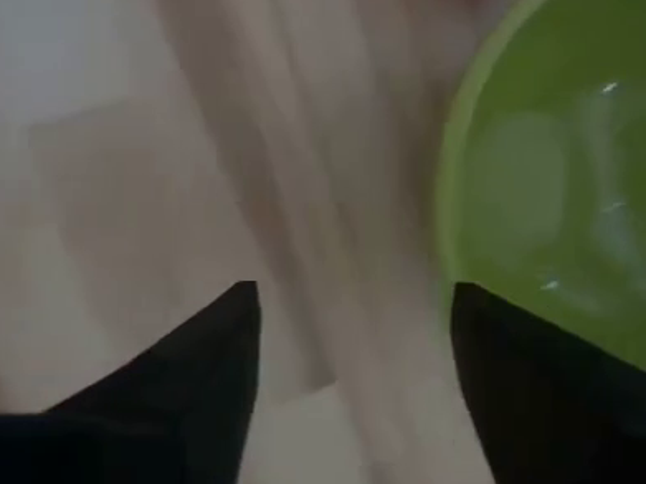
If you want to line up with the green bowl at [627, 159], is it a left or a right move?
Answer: right
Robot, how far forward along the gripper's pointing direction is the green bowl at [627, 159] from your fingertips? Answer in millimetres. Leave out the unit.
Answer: 171
